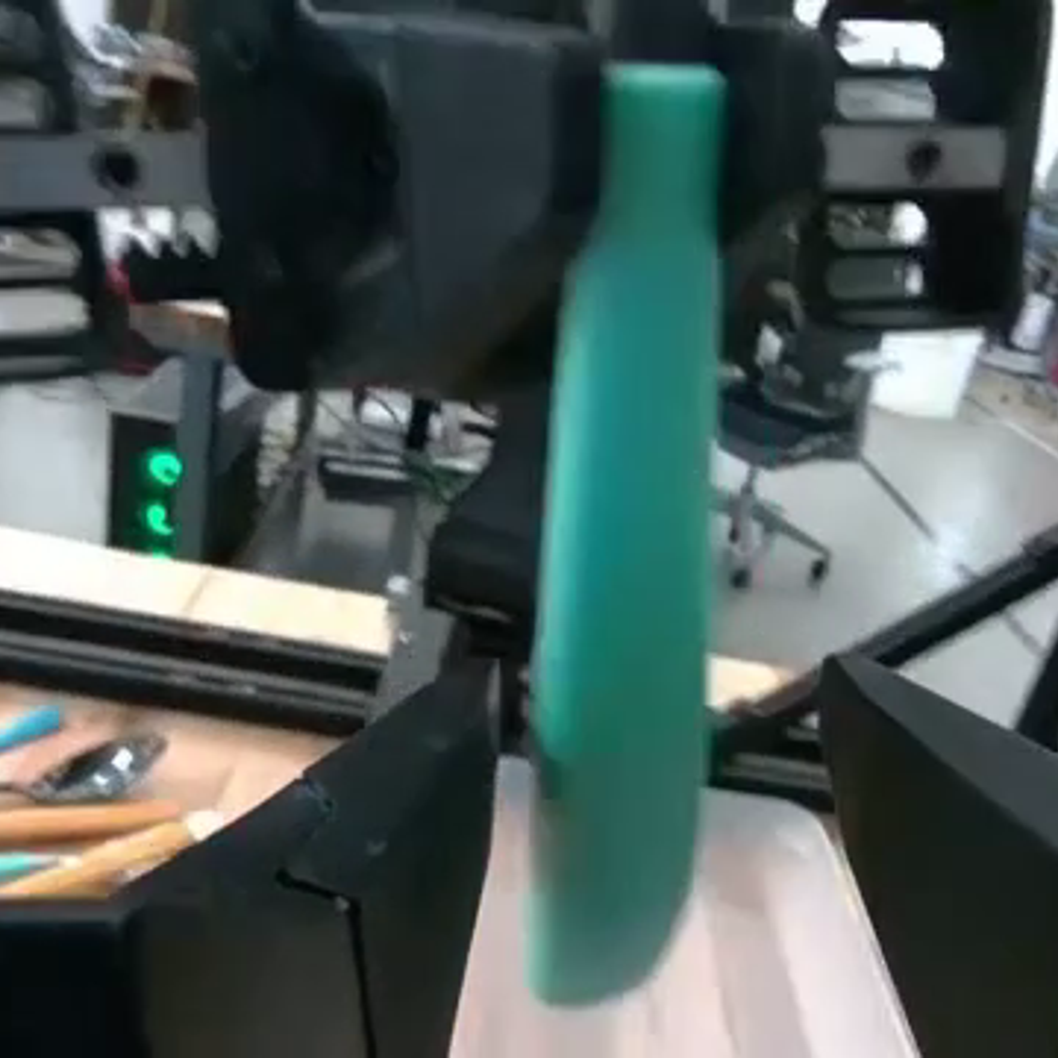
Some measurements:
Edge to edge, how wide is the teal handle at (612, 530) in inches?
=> roughly 0.6 in
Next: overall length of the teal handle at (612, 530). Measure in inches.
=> roughly 3.6 in
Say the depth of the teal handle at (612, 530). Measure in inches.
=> roughly 3.5 in
